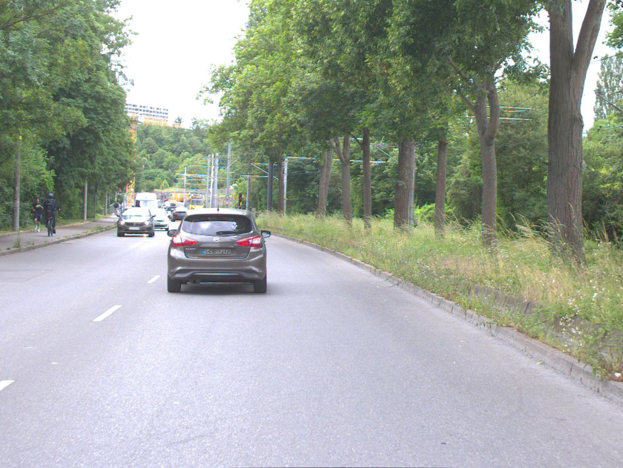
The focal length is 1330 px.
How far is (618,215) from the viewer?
6846 cm

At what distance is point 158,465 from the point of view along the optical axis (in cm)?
789

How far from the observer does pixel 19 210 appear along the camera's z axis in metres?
60.7

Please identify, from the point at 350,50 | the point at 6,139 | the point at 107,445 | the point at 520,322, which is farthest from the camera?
the point at 6,139

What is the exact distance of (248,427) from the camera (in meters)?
9.36

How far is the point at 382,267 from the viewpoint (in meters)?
32.7

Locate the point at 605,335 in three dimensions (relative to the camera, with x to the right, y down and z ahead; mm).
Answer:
(2473, 843, 11176)

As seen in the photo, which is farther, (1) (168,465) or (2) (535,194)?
(2) (535,194)

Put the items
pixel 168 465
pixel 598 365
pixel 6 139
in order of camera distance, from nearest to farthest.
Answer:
pixel 168 465 → pixel 598 365 → pixel 6 139

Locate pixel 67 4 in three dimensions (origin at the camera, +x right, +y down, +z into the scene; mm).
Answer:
(-7892, -7390, 43318)

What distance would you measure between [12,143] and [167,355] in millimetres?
35871

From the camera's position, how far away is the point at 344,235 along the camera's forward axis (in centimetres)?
4953

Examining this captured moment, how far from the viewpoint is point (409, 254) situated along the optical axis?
103ft

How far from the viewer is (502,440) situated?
8.84 meters

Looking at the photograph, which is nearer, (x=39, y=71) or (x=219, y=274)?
(x=219, y=274)

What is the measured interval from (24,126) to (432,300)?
31.4m

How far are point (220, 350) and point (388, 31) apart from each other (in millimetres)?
10864

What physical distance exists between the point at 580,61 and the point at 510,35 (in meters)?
1.64

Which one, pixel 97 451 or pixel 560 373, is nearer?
pixel 97 451

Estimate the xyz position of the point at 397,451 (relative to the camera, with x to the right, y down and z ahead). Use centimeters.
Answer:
(54, 135, 837)

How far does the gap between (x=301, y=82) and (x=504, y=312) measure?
3856 cm

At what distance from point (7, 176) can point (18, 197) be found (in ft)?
10.0

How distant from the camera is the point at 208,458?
8.20 m
